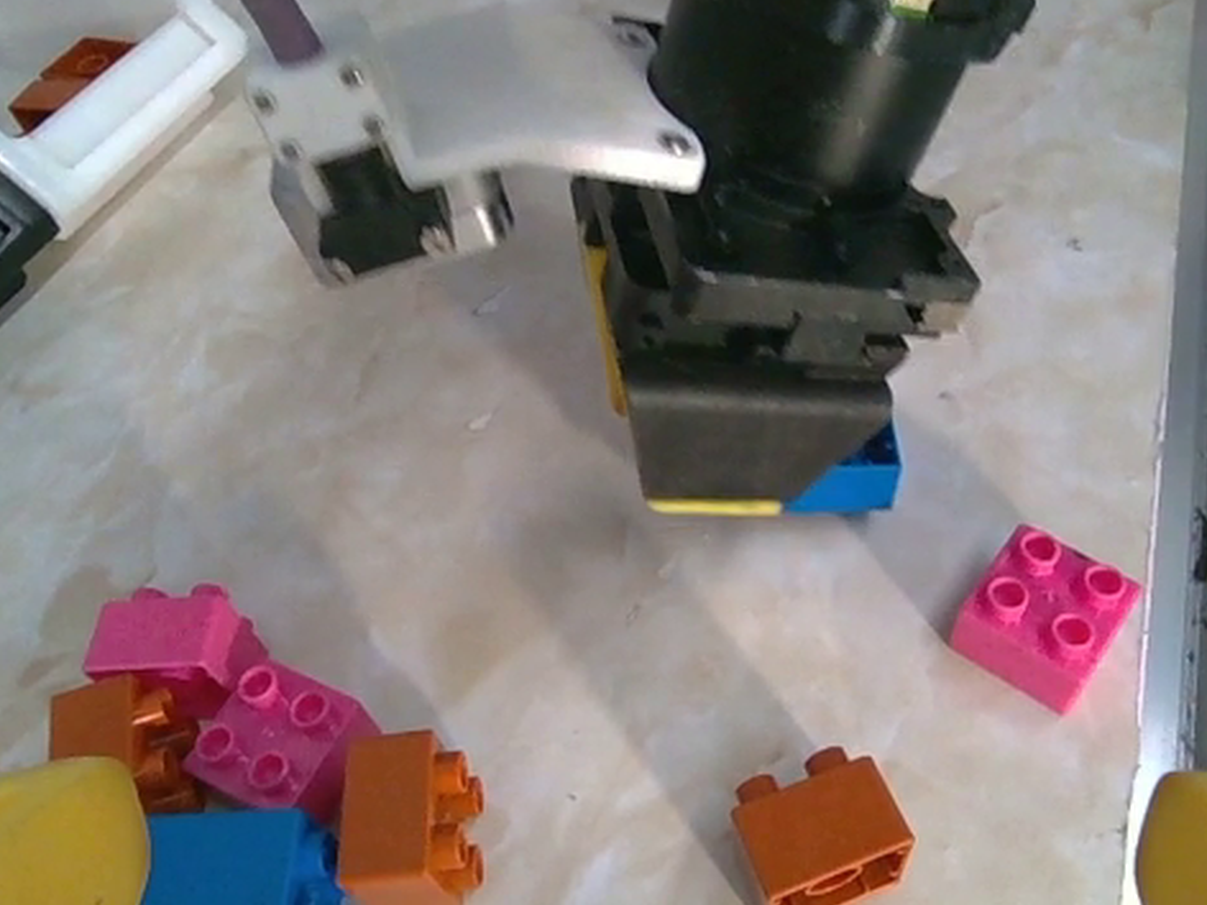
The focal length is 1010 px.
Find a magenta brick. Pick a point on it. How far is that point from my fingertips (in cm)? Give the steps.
Where the fingertips would meet: pixel (638, 820), depth ≈ 9.4 cm
Magenta brick: pixel (1042, 622), depth ≈ 23.4 cm
Ahead = object depth - fingertip depth = 23.4 - 9.4 = 14.0 cm
Right of the fingertips ≈ 9.5 cm
Down from the fingertips ≈ 0.5 cm
Total distance = sqrt(ahead^2 + right^2 + down^2) = sqrt(14.0^2 + 9.5^2 + 0.5^2) = 16.9 cm
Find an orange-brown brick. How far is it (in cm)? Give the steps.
Location: (410, 865)
Opposite edges: (341, 825), (464, 825)
Apparent size = 464 - 341 = 123 px
True size ≈ 2.6 cm
Depth = focal length * true size / apparent size = 1010 * 2.6 / 123 = 21.3 cm
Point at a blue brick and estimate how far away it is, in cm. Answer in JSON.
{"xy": [241, 903], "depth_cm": 20.1}
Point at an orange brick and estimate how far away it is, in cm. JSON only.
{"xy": [116, 719], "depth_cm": 23.0}
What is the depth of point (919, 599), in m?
0.261
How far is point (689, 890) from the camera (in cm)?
22.4
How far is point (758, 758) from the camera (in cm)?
24.1
